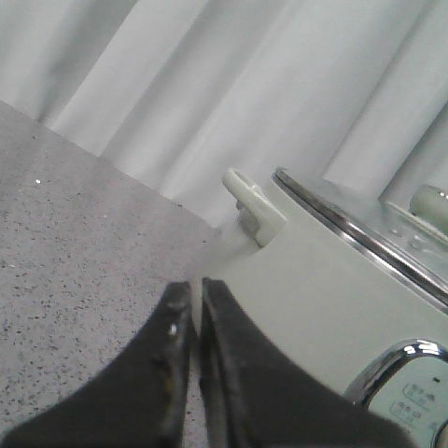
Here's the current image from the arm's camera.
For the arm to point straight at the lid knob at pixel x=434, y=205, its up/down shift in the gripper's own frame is 4.7 cm down.
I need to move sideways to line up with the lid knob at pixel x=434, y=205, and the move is 17.8 cm to the right.
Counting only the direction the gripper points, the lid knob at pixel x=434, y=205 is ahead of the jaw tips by 21.8 cm.
